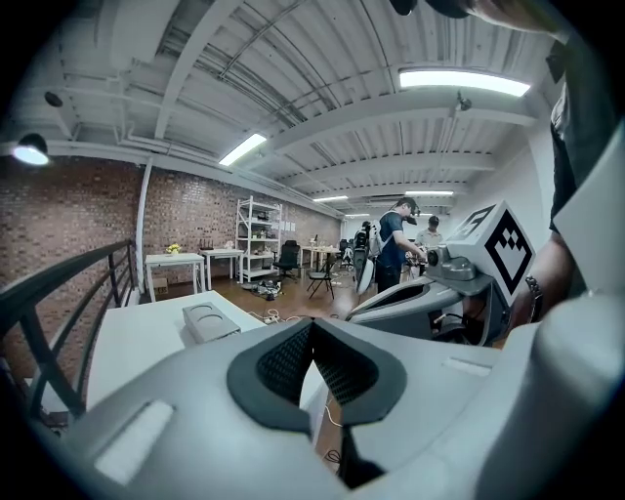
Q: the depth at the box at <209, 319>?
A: 0.36 m
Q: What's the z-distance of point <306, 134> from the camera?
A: 1.77 m
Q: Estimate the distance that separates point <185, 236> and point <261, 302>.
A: 1.91 m
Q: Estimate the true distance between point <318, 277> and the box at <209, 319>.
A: 2.16 m
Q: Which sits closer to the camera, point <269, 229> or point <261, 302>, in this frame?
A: point <261, 302>
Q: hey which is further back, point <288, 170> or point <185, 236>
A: point <288, 170>
